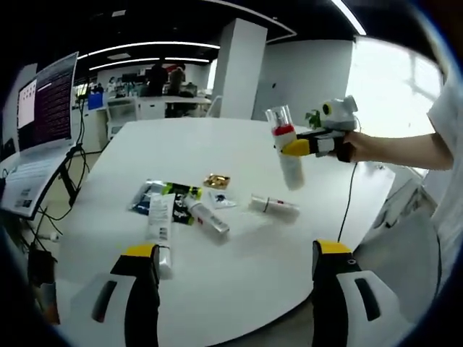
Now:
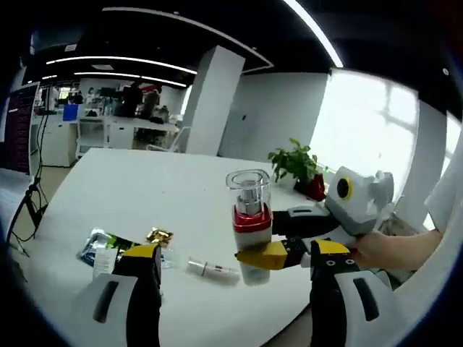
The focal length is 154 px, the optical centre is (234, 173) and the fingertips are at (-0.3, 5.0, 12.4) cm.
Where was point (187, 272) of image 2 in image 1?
[249, 210]
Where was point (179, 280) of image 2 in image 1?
[242, 217]
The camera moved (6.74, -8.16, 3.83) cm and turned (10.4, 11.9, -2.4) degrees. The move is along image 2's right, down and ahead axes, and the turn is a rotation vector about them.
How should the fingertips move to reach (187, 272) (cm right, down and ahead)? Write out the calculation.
Same point in image 1: (249, 210)
Lens distortion: too large to triangulate
Depth ≈ 28.4 cm
Right of the camera ≈ -10.8 cm
Down from the camera ≈ 22.7 cm
Offset = (right, down, depth) - fingertips = (-10.8, 22.7, 28.4) - (-0.3, 5.0, 12.4) = (-10.5, 17.7, 16.0) cm
Would closing now pinch that exact spot? no
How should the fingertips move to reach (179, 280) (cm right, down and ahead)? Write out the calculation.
Same point in image 1: (242, 217)
Lens distortion: too large to triangulate
Depth ≈ 25.8 cm
Right of the camera ≈ -12.1 cm
Down from the camera ≈ 23.2 cm
Offset = (right, down, depth) - fingertips = (-12.1, 23.2, 25.8) - (-0.3, 5.0, 12.4) = (-11.8, 18.2, 13.4) cm
Would closing now pinch that exact spot? no
